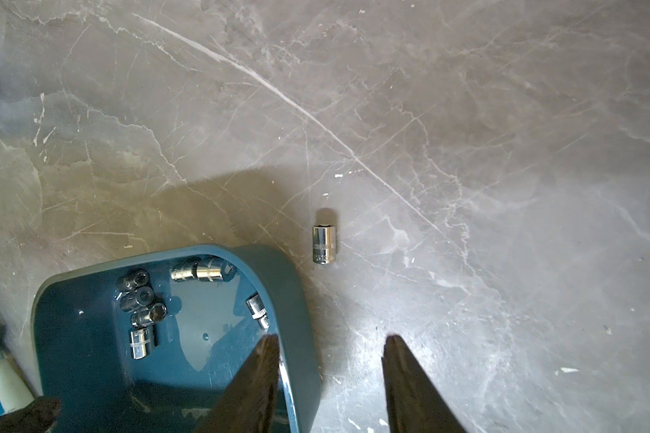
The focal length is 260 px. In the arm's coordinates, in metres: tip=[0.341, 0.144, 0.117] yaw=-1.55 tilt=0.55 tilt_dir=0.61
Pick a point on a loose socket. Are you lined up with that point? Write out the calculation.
Loose socket: pixel (324, 243)
Where the gripper would land: (372, 269)
Error right in the picture ≈ -0.038 m
Error up in the picture ≈ 0.017 m
Picture right, in the arm's axes = (cos(yaw), sin(yaw)) = (cos(-1.55), sin(-1.55)) = (0.021, -1.000)
Picture up, in the arm's axes = (-sin(yaw), cos(yaw)) = (1.000, 0.021)
Move = error right · picture right + error up · picture up = -0.038 · (0.021, -1.000) + 0.017 · (1.000, 0.021) = (0.016, 0.038) m
New position = tip + move = (0.341, 0.144) + (0.016, 0.038) = (0.357, 0.182) m
Length of the move = √(0.016² + 0.038²) = 0.041 m
Lined up (within 0.02 m)? 0.041 ≥ 0.02, so no
